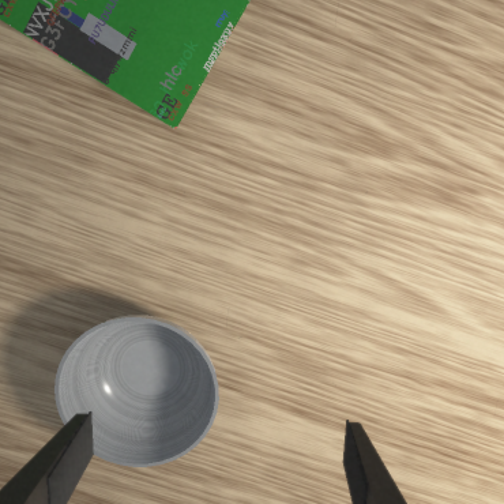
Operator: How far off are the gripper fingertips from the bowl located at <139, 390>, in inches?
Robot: About 12.4 inches from the bowl located at <139, 390>.
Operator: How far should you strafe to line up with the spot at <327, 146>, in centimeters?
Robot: Maybe 6.2 centimeters to the right.
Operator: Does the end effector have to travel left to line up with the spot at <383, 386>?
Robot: no
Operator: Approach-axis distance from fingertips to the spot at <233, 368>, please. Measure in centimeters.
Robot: Approximately 27.0 centimeters.
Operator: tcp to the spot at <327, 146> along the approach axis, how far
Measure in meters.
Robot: It's 0.277 meters.
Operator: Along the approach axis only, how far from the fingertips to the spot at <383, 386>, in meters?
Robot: Approximately 0.273 meters.
